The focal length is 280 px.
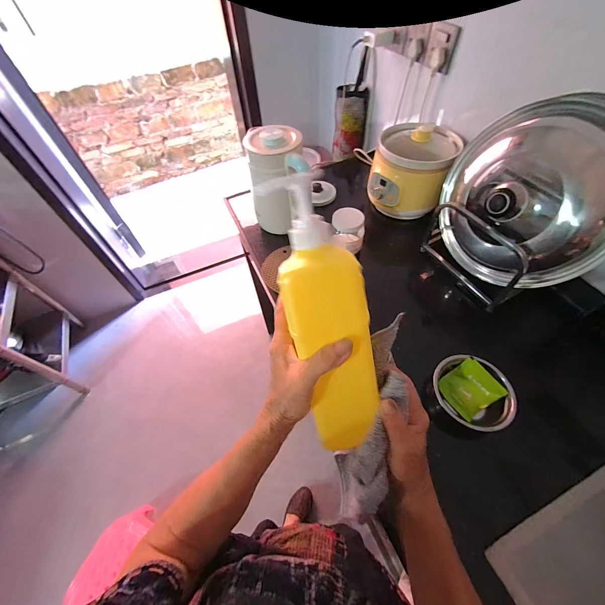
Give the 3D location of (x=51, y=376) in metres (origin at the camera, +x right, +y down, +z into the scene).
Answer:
(-1.046, 0.306, 1.177)

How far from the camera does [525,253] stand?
51.0 centimetres

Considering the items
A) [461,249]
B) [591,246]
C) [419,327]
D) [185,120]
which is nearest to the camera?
[591,246]

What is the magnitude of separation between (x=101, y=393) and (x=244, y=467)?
4.791 ft

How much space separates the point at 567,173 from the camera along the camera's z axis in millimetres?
504

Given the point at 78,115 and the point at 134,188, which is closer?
the point at 78,115

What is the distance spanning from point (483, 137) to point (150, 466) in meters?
1.602

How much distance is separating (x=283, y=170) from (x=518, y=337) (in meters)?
0.689

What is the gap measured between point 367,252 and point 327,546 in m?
0.687

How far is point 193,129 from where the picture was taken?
2348 mm

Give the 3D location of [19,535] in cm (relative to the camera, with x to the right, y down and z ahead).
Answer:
(-130.1, 107.3, 130.1)

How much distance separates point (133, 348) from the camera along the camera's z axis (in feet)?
4.918

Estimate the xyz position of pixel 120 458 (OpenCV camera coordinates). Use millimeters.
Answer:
(-785, 673, 1221)

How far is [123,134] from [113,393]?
1.982 meters

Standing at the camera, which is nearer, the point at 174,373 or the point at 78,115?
the point at 174,373

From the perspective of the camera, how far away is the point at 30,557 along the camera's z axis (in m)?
1.302

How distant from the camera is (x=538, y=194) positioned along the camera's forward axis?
505 mm

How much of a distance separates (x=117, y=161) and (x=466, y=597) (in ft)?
9.738

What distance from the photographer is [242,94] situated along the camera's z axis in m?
1.168

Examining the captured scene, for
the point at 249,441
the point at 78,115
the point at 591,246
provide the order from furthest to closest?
the point at 78,115
the point at 591,246
the point at 249,441

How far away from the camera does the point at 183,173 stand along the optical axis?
2.531 metres

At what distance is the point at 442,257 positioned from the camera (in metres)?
0.701
